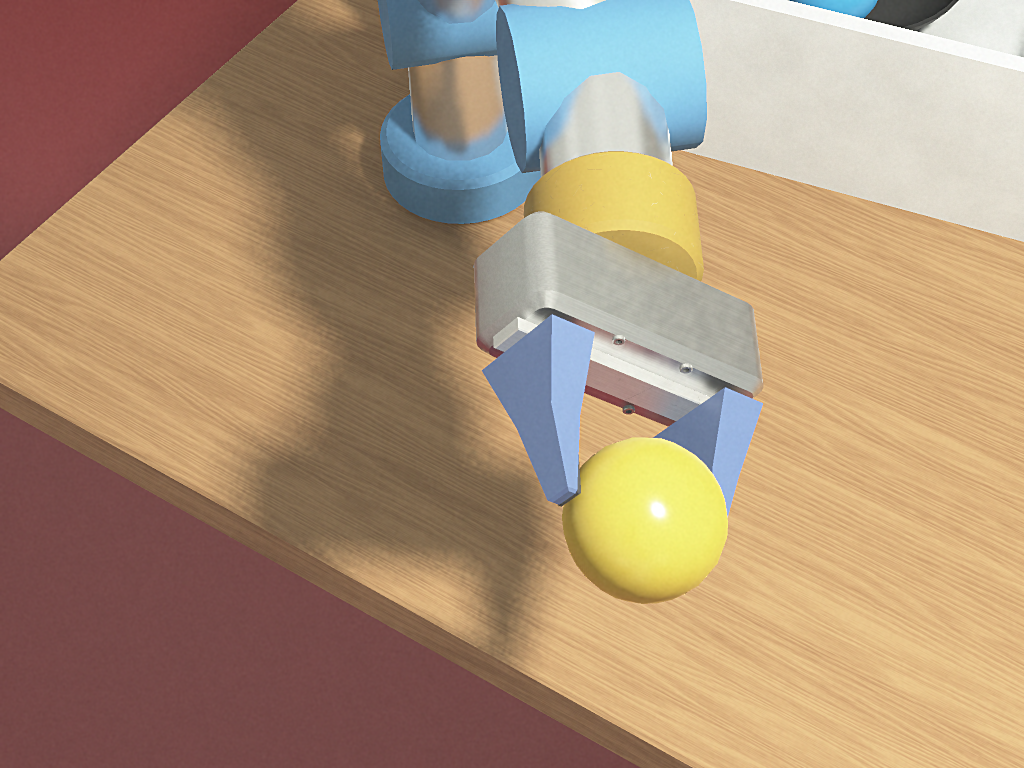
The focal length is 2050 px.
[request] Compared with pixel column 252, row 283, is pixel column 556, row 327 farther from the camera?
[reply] no
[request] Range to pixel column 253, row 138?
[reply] 1.24 meters
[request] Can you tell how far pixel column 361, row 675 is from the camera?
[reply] 2.05 meters
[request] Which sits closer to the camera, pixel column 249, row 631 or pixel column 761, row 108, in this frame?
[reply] pixel column 761, row 108
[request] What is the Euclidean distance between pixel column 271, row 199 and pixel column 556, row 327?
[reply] 0.49 meters
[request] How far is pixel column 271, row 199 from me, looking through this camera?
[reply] 1.21 meters
